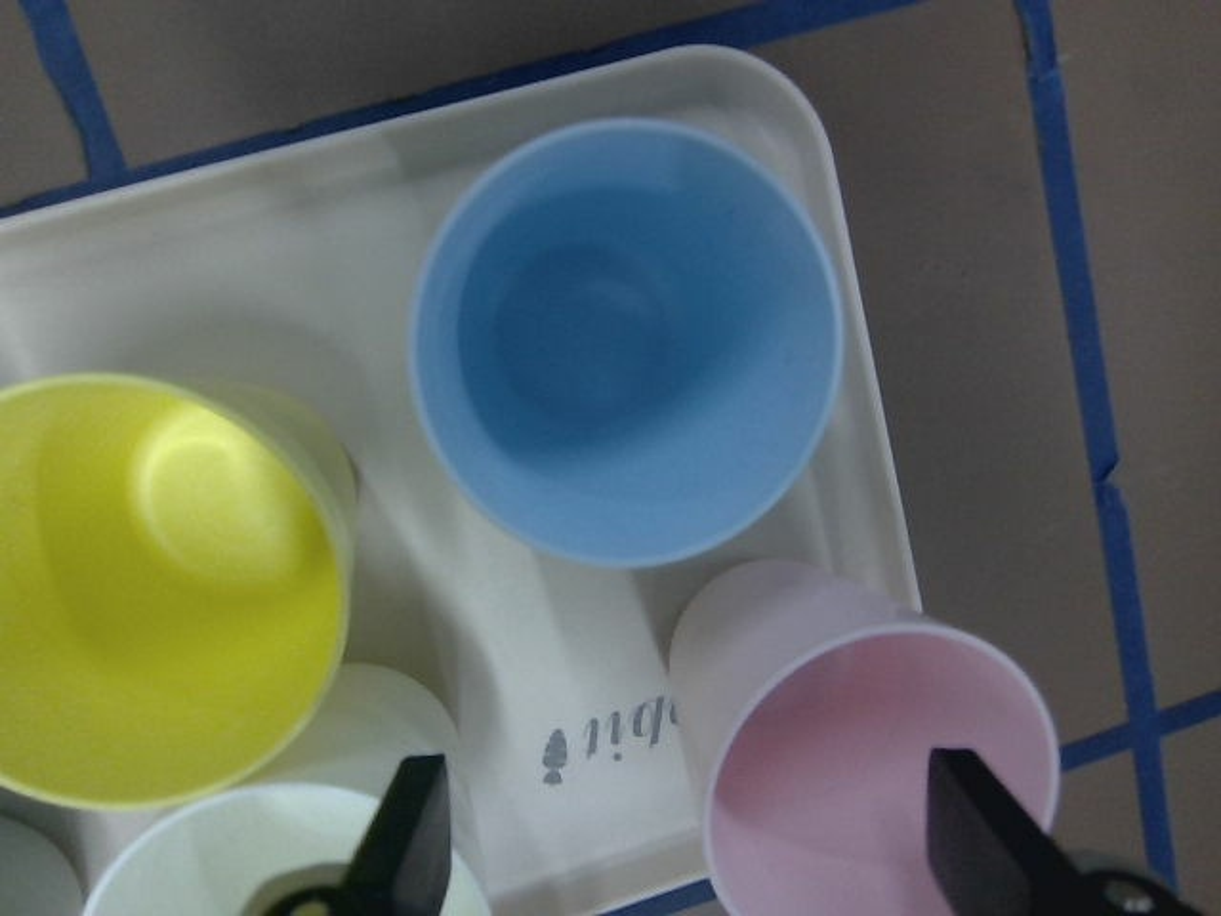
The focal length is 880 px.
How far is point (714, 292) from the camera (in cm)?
20.1
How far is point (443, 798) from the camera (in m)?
0.143
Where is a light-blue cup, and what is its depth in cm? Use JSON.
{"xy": [630, 344], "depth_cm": 23.0}
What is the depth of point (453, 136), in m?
0.217
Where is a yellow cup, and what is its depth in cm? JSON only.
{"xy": [163, 594], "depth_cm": 21.0}
